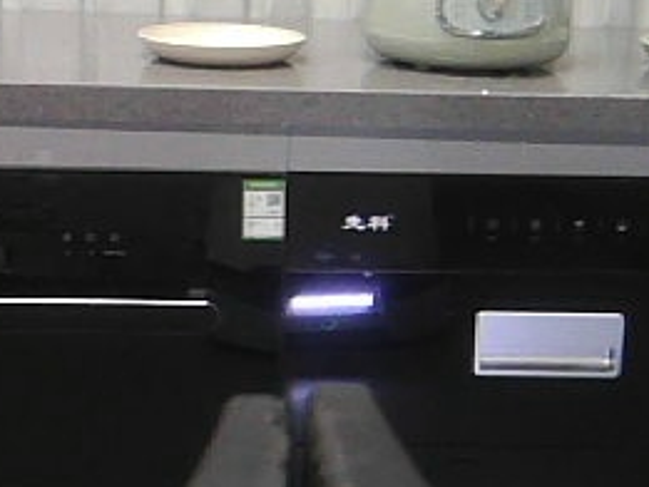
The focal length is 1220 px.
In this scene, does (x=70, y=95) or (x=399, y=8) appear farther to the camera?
(x=399, y=8)

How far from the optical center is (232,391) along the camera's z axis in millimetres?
1339

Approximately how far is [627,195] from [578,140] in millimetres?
82

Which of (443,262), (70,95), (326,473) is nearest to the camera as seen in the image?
(326,473)

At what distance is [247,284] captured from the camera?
1.312 m

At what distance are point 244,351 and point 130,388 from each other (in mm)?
128

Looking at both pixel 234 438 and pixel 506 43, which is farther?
pixel 506 43

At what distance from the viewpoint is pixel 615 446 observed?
1408 millimetres

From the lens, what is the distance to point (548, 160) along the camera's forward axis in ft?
4.264

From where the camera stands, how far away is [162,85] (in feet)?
4.109

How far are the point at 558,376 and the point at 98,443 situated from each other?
50.6 cm

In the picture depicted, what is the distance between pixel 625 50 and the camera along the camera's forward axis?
5.281 feet

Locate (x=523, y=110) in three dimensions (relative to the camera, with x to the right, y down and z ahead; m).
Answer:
(0.206, -0.138, 1.275)

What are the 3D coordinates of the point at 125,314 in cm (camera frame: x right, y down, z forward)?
(-20.8, 7.4, 128.9)

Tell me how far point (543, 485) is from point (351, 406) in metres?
1.349

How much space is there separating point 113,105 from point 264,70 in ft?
0.647

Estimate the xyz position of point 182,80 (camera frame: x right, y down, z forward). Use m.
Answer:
(-0.148, -0.169, 1.271)

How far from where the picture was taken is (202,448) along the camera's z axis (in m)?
1.354

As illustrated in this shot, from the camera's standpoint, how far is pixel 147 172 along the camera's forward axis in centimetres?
126.6

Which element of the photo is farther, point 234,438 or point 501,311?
point 501,311

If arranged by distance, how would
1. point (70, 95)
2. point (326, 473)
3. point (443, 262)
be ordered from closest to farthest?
point (326, 473) → point (70, 95) → point (443, 262)

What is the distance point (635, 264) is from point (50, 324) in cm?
62.6

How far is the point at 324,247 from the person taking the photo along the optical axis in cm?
130.8
